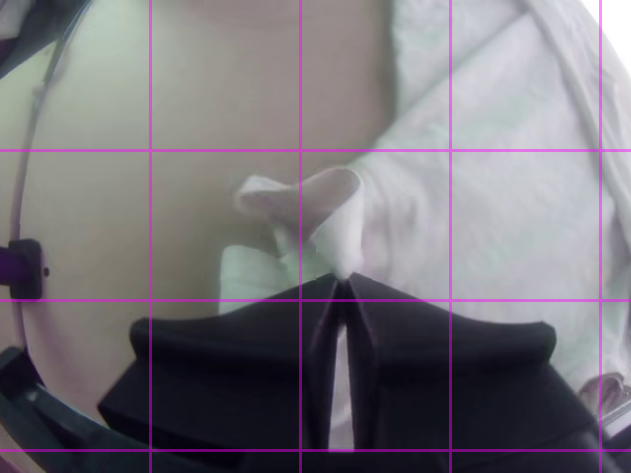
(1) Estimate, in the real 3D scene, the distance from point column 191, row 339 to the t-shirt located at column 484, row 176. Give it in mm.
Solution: 175 millimeters
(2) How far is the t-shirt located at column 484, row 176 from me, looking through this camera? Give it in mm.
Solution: 158 millimeters
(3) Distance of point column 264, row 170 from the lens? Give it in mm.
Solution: 168 millimeters
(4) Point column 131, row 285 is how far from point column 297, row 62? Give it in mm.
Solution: 180 millimeters
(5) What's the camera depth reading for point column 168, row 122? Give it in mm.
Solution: 173 millimeters
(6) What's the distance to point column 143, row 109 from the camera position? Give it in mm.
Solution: 174 millimeters
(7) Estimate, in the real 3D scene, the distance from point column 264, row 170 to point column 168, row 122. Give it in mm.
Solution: 78 millimeters
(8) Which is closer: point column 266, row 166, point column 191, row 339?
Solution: point column 191, row 339
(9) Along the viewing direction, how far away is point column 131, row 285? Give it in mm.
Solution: 156 millimeters
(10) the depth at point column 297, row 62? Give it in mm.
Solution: 182 millimeters
